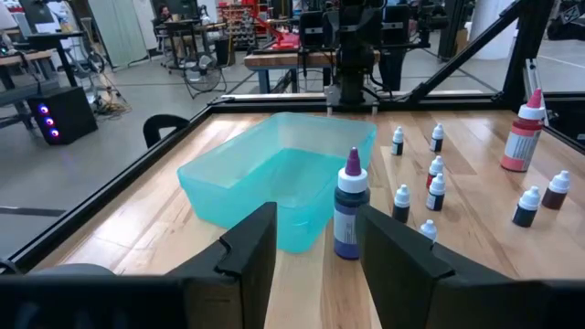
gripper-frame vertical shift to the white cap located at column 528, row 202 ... 9.3 cm down
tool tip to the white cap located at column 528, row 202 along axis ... 19.9 cm
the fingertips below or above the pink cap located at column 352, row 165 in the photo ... below
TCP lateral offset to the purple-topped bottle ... 4.1 cm right
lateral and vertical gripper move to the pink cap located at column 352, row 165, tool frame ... 4.1 cm right and 3.4 cm down
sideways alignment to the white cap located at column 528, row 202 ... 25.2 cm right
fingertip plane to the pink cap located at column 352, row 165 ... 15.5 cm
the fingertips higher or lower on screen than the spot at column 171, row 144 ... lower
